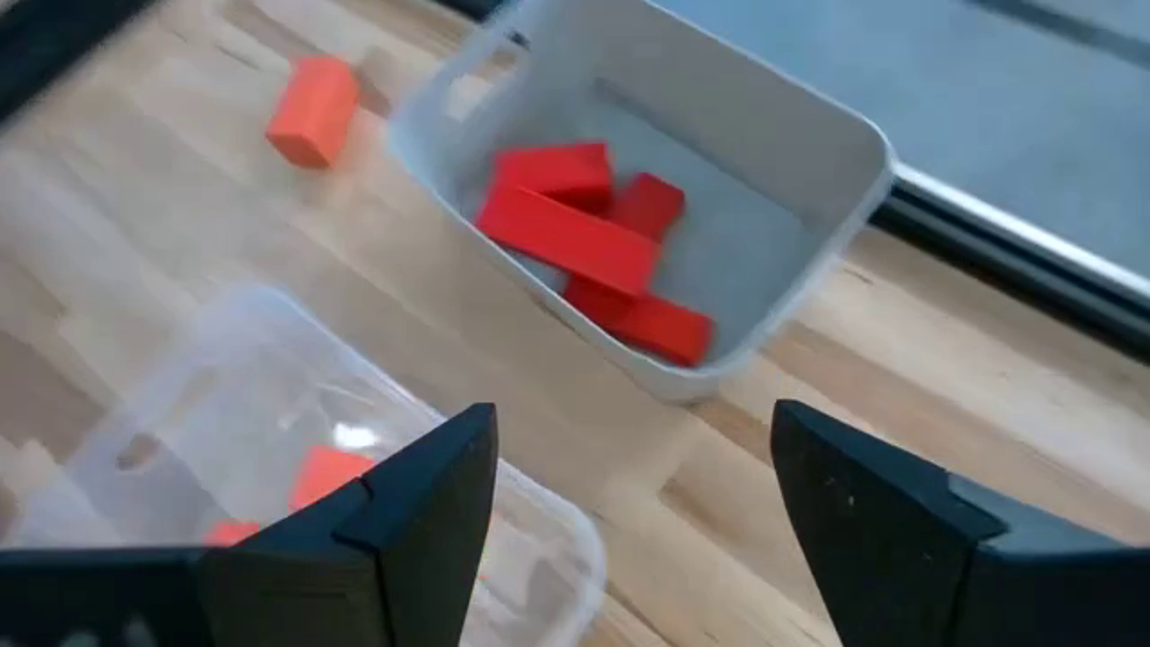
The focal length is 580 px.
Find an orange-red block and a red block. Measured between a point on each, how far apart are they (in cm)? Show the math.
Orange-red block: pixel (333, 466), depth ≈ 26.3 cm
Red block: pixel (529, 223), depth ≈ 28.9 cm
Gap in the image plane ≈ 14.3 cm
Depth gap = 28.9 − 26.3 = 2.6 cm
Straight-line distance = √(gap in the image plane² + depth gap²) = √(14.3² + 2.6²) = 14.5 cm
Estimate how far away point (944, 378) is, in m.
0.287
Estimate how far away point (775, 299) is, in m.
0.306
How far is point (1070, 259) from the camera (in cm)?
29.3
